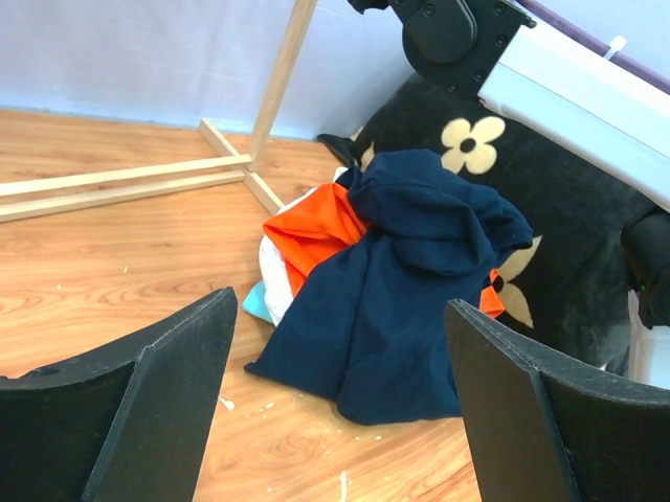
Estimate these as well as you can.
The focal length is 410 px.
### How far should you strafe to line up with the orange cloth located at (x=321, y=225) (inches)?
0.9 to the left

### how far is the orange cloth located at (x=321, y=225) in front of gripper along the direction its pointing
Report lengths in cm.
21.1

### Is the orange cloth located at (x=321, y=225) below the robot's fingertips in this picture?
no

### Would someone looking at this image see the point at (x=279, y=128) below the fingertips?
no

